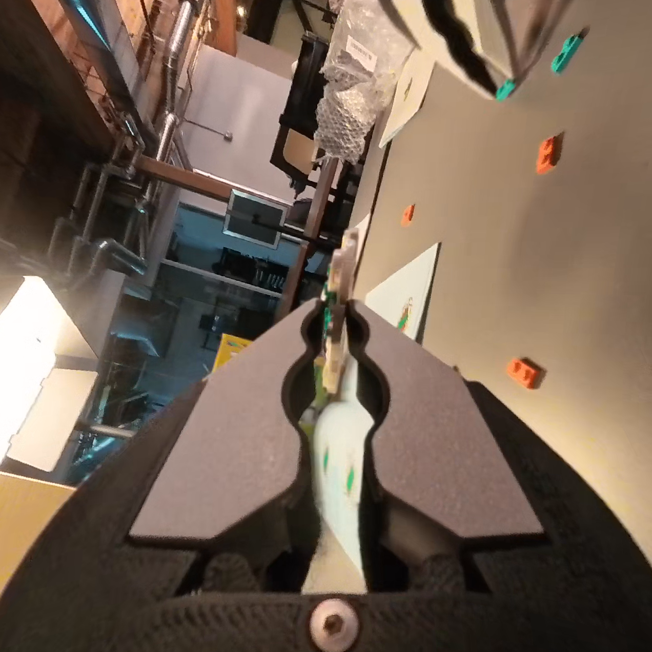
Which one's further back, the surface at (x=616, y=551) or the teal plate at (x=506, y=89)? the teal plate at (x=506, y=89)
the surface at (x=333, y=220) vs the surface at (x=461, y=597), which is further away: the surface at (x=333, y=220)
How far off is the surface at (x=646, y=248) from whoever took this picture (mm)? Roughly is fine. around 136 mm
